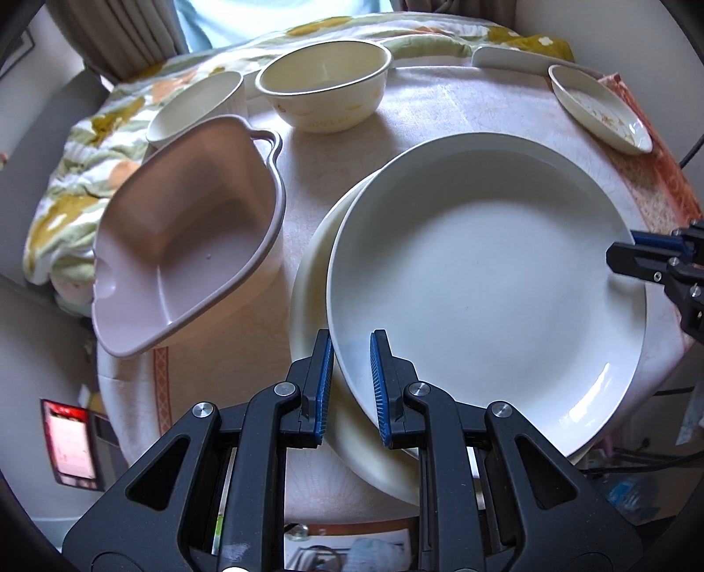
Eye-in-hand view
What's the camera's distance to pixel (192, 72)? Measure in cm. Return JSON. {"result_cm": 70.1}
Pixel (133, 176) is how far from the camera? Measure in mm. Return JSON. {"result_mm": 150}
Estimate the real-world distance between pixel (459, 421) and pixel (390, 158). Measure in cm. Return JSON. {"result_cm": 18.6}
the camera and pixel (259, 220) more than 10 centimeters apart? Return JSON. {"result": true}
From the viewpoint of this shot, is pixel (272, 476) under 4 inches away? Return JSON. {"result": true}
